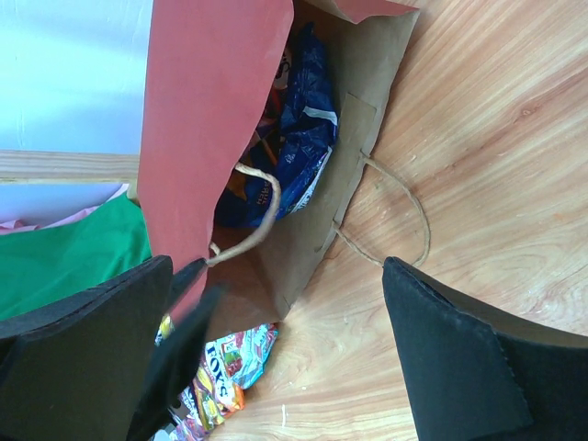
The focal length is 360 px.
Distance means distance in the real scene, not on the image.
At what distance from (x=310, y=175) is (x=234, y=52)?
124 millimetres

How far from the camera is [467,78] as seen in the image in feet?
0.796

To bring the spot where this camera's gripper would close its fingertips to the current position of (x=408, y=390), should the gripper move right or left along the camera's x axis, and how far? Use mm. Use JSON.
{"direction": "right", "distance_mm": 46}

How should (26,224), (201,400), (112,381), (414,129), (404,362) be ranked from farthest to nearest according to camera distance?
(26,224) → (201,400) → (414,129) → (404,362) → (112,381)

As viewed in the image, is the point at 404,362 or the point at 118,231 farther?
the point at 118,231

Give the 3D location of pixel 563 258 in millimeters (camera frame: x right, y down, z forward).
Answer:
(158, 24, 206)

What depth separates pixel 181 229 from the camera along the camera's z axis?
0.318 metres

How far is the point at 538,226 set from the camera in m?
0.215

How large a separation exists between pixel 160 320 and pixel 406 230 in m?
0.212

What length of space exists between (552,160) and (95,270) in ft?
2.701

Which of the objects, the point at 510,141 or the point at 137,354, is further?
the point at 510,141

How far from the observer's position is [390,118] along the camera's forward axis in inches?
11.59

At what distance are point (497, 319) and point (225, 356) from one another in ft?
1.591

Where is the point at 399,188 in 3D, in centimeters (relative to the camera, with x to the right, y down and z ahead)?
(8.8, -2.4, 29.3)

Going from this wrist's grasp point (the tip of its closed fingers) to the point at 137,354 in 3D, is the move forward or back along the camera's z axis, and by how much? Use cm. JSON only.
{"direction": "back", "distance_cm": 3.3}

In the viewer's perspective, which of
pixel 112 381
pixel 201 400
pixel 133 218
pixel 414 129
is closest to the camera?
pixel 112 381

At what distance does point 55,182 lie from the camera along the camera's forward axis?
49.3cm

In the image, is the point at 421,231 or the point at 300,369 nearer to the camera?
the point at 421,231

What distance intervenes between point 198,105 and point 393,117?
0.161 m

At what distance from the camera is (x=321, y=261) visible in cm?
37.6

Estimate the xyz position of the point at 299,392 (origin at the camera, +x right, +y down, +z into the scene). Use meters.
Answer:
(0.010, 0.206, 0.420)

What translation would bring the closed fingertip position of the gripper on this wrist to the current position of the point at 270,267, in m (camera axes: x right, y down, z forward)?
(-0.018, 0.040, 0.278)

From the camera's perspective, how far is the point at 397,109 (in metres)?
0.288

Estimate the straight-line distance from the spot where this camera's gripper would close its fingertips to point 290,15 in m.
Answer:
0.146

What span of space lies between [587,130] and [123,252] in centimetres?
79.6

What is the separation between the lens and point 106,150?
2.535ft

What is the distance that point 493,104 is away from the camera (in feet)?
0.754
